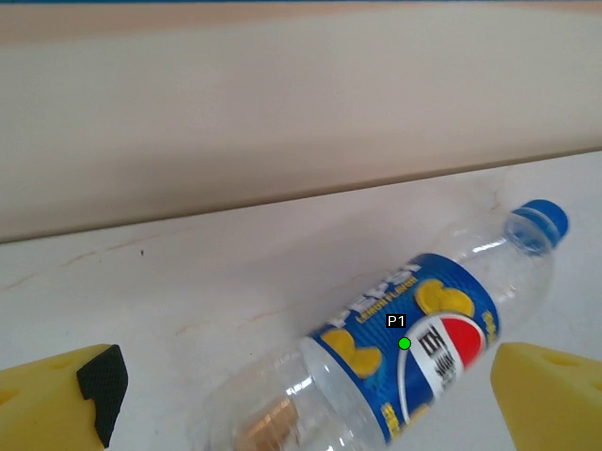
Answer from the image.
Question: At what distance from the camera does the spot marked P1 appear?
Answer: Estimated at 15.1 centimeters.

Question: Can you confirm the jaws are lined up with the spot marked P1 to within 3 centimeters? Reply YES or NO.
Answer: NO

